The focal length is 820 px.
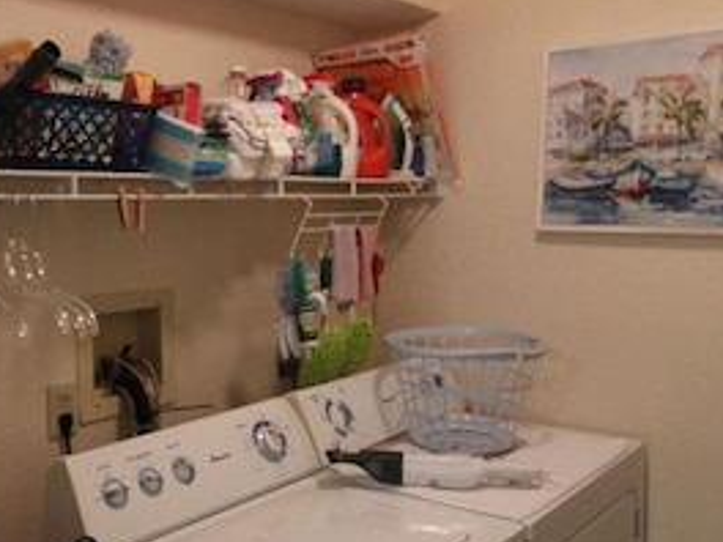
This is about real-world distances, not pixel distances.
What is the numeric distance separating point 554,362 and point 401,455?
2.45ft

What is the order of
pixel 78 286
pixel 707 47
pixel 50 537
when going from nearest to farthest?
pixel 50 537, pixel 78 286, pixel 707 47

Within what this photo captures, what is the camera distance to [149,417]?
69.4 inches

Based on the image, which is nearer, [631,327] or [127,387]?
[127,387]

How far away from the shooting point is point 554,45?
91.4 inches

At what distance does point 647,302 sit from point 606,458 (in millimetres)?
437

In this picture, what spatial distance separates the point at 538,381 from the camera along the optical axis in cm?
241

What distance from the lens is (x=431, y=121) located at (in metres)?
2.41

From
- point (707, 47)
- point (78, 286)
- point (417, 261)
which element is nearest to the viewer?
point (78, 286)

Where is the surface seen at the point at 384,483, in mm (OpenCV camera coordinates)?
(41, 464, 1796)

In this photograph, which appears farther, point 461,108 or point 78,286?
point 461,108

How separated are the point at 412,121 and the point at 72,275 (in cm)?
110

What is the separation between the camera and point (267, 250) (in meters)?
2.23

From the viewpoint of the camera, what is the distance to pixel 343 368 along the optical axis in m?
2.15

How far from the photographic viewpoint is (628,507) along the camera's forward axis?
2149 millimetres

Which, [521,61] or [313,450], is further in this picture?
[521,61]

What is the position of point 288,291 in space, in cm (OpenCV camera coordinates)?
(-19, 5, 204)

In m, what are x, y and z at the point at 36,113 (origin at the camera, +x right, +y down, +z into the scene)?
(-0.56, -0.27, 1.33)

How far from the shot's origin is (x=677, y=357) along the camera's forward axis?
7.35ft

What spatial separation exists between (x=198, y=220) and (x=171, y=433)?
2.06 feet

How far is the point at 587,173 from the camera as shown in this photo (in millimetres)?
2285

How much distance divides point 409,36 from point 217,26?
57 cm

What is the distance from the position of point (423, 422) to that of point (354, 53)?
107 cm
